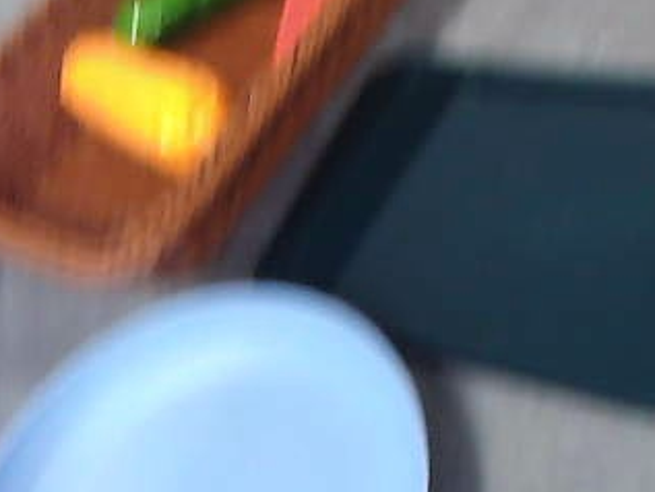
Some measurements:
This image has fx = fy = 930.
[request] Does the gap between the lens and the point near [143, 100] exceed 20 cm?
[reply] yes
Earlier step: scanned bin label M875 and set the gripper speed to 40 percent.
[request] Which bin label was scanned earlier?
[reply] Bin label M875.
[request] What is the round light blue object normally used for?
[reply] It looks like a plate or shallow dish, which is normally used for holding or serving food.
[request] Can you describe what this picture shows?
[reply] A blurry view of a grey surface with a light blue dish, a flat dark tray-like object, and a brown basket holding yellow, green and red items.
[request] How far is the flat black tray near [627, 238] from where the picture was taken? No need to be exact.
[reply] approximately 37 cm
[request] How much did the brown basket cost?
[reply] The photo can't show what the basket cost, so I can't tell.
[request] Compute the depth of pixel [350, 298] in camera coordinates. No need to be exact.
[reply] approximately 41 cm
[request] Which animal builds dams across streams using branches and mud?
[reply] Beavers build dams across streams using branches and mud.
